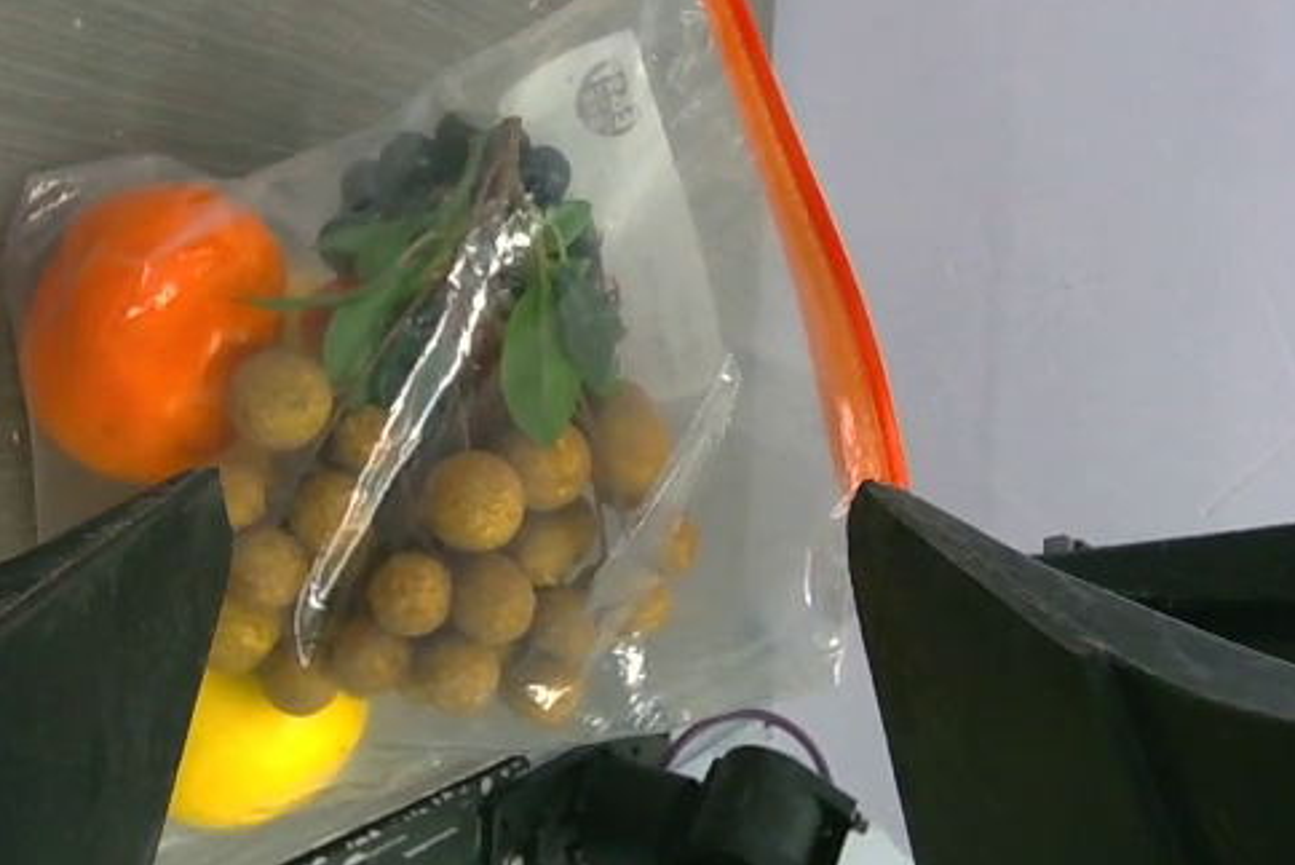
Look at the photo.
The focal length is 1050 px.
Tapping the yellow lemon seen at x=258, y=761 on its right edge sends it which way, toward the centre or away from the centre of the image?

Away from the centre

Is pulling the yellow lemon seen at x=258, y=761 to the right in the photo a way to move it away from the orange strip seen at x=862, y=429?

No

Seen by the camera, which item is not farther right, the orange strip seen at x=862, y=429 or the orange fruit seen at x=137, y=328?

The orange fruit

